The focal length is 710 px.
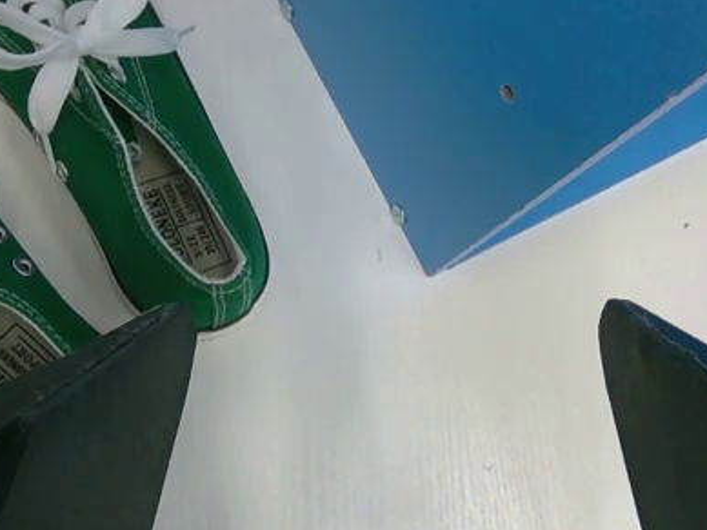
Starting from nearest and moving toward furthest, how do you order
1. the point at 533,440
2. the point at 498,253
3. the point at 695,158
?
1. the point at 533,440
2. the point at 498,253
3. the point at 695,158

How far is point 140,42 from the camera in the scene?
0.885 ft

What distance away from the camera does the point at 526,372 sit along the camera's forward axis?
363mm

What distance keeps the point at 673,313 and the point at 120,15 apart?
320 millimetres

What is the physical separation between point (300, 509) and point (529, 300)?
156 millimetres

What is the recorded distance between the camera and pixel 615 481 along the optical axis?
1.177ft

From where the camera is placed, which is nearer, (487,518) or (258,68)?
(487,518)

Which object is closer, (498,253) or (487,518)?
(487,518)

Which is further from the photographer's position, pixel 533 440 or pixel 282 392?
pixel 533 440

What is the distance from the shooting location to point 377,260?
1.182ft

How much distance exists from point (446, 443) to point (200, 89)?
21.5cm

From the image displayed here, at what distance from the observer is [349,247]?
35.8 centimetres

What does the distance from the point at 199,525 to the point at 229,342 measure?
0.08m

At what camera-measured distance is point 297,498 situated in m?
0.32

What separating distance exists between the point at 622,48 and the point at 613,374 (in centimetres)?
9.1

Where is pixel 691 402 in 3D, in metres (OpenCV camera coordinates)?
(0.049, 0.020, 0.101)

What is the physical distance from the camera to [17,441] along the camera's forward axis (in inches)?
3.37

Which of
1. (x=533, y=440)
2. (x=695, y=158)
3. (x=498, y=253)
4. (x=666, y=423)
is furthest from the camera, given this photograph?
(x=695, y=158)

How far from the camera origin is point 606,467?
0.36 m

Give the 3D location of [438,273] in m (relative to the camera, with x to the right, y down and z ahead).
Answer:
(0.044, 0.004, 0.367)

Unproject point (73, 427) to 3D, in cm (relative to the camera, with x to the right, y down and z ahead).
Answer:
(-3.8, 2.2, 10.0)

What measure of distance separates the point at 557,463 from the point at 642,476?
9.60 inches

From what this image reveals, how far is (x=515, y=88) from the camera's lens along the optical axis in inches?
9.00
